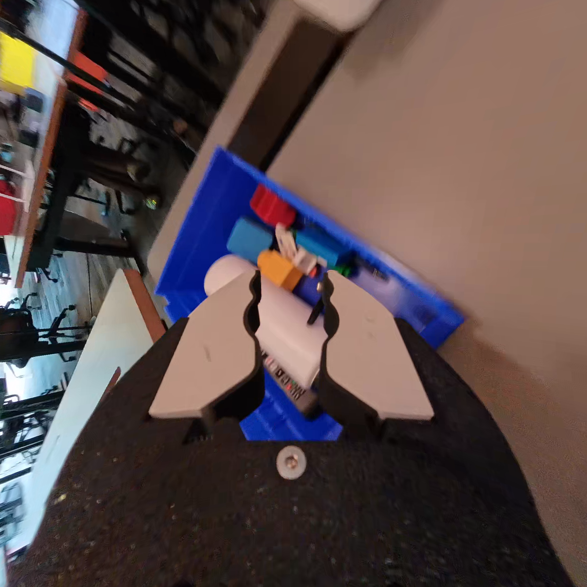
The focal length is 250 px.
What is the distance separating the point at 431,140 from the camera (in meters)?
0.24

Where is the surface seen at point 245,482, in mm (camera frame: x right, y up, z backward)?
(-9, -36, -46)

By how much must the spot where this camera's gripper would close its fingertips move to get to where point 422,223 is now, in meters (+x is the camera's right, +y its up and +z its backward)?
(0.131, 0.060, -0.104)

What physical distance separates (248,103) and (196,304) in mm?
330

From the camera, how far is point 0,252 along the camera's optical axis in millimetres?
2932

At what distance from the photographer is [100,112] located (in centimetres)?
239.2

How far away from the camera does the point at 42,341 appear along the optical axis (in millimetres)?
2799

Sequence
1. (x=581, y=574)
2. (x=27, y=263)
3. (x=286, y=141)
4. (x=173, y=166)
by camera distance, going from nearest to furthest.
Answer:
(x=581, y=574) → (x=286, y=141) → (x=27, y=263) → (x=173, y=166)

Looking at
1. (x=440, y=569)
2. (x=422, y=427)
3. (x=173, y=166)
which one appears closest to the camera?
(x=440, y=569)

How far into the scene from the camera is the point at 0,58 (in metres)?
1.09

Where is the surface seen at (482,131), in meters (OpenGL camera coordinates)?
(0.171, 0.146, -0.222)

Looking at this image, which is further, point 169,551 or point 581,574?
point 581,574

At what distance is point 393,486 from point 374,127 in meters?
0.33

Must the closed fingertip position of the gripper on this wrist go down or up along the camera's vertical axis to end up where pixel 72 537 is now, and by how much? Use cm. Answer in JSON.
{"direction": "down", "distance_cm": 5.2}

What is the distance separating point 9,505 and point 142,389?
6.23 m

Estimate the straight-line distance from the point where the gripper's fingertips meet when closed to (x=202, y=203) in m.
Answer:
0.22

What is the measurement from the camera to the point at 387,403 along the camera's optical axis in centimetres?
6.4

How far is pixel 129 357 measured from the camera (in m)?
0.51

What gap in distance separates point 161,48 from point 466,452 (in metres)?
0.76

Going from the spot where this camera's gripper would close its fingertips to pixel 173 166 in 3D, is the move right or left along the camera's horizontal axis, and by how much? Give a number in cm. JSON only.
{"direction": "left", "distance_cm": 87.2}

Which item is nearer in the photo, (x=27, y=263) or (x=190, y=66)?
(x=190, y=66)

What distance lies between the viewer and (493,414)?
0.699ft

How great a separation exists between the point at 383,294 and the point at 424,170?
0.430 ft

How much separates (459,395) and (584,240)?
0.22 metres

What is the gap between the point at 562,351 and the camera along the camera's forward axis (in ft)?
0.62

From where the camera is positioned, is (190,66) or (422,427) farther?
(190,66)

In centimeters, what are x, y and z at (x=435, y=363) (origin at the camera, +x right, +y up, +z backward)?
(4.3, -2.1, -7.5)
